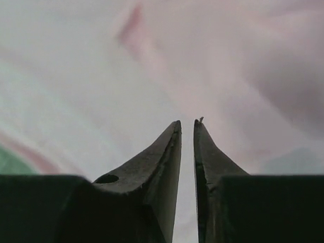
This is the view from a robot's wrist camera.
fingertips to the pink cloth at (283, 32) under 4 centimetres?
no
